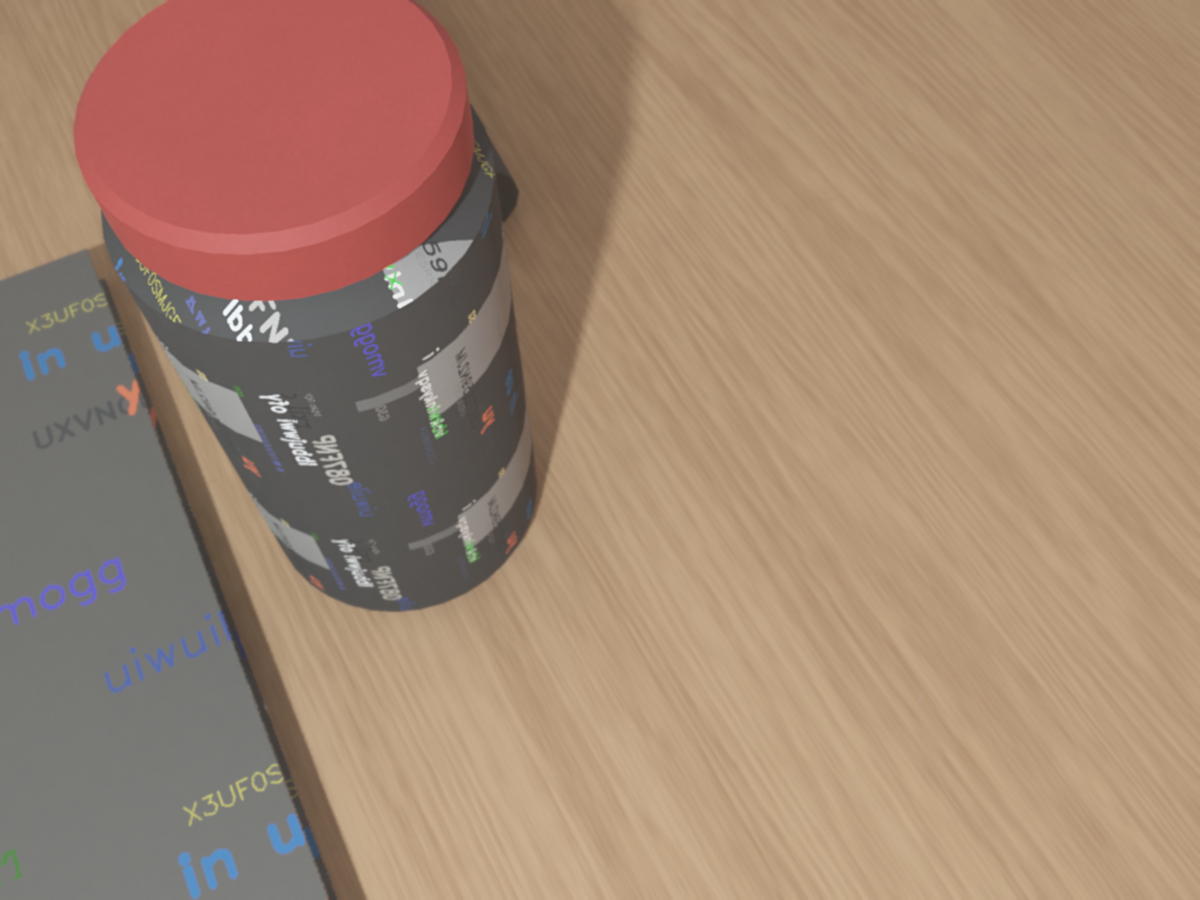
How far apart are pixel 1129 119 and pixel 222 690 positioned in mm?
303

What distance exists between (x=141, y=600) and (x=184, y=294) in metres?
0.12

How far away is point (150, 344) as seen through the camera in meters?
0.33

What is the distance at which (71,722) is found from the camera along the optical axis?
10.26 inches

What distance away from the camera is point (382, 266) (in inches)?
7.15

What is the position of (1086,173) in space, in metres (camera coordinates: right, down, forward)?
(0.143, -0.081, 0.351)

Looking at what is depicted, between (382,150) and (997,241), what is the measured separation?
0.22 meters

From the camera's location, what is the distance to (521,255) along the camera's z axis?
340 millimetres

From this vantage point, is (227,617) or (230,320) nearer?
(230,320)

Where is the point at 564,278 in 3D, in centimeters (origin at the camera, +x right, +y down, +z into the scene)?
(-1.0, -4.8, 33.6)

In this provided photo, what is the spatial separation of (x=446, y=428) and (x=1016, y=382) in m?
0.17

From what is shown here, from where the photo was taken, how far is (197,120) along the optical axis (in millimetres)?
180

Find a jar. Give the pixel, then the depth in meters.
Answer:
(325, 278), 0.178 meters

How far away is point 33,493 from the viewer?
0.29 metres

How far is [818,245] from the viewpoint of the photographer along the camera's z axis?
0.34 meters

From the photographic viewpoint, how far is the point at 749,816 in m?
0.26

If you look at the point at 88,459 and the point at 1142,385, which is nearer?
the point at 88,459

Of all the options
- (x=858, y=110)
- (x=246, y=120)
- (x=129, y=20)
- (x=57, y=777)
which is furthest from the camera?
(x=129, y=20)
